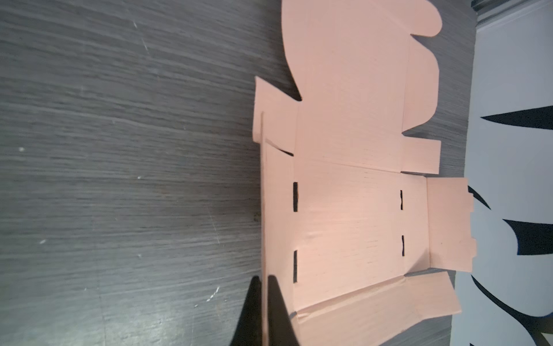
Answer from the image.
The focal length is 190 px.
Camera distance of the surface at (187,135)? 13.0 cm from the camera.
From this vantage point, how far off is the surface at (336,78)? Somewhere near 16.8 cm.
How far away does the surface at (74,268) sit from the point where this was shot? That's 11.0 cm.
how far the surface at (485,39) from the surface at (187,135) That's roughly 46.9 cm.
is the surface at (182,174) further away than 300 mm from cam nope
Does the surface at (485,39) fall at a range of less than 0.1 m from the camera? nope
